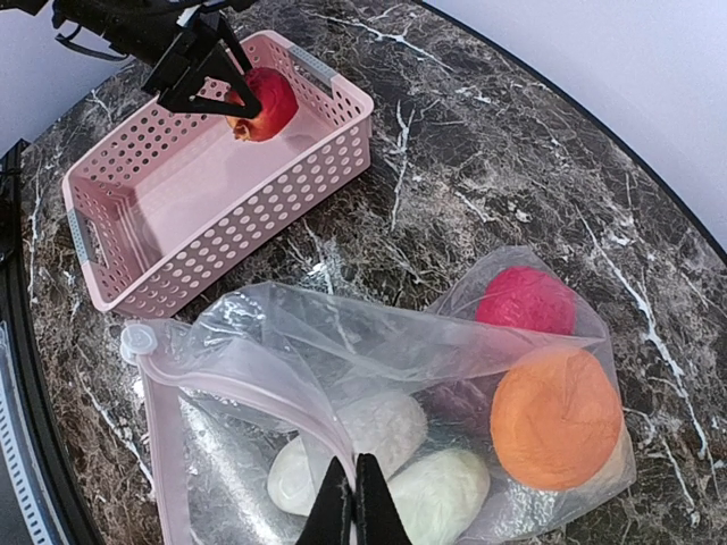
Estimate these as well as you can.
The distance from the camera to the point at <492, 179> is 361 mm.
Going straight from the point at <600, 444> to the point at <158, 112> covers 498 mm.
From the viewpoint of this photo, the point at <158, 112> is 376 mm away.
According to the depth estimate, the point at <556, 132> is 372 mm from the camera.
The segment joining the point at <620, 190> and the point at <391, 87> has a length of 285 mm.
